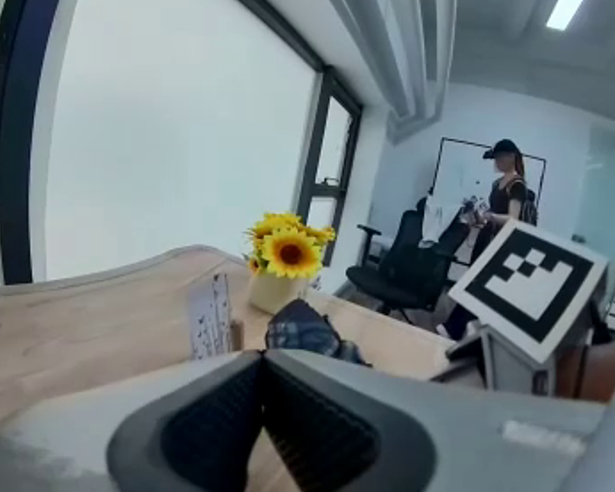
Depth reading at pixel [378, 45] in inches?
62.7 inches
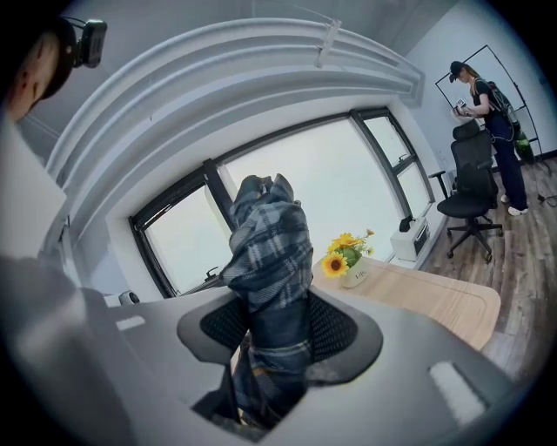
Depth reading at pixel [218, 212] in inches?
39.4 inches
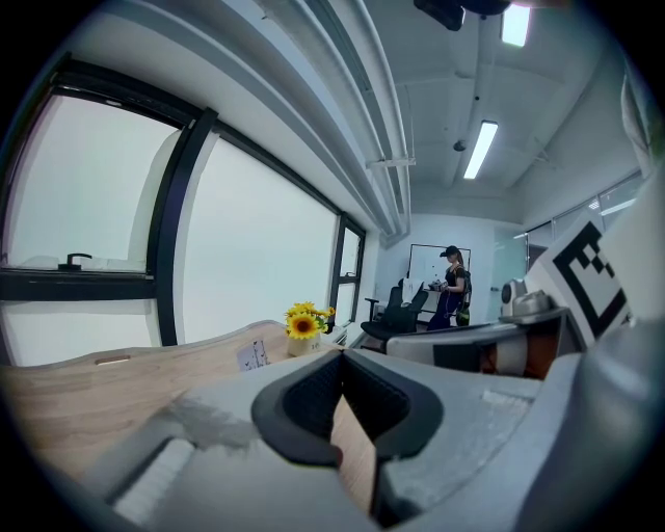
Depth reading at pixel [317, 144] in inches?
35.9 inches
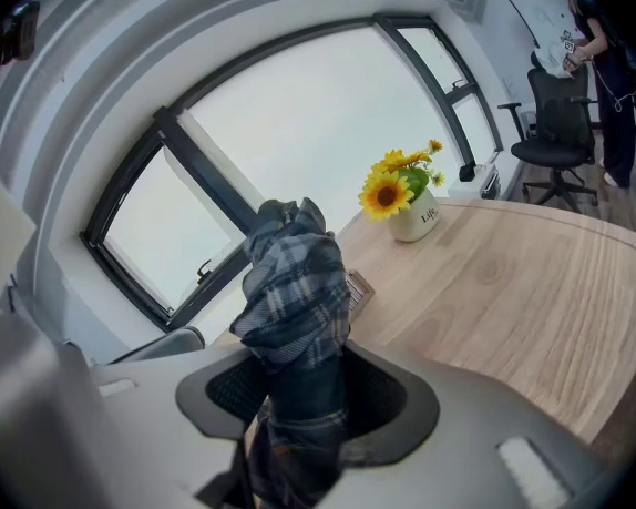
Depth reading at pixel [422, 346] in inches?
7.1 inches
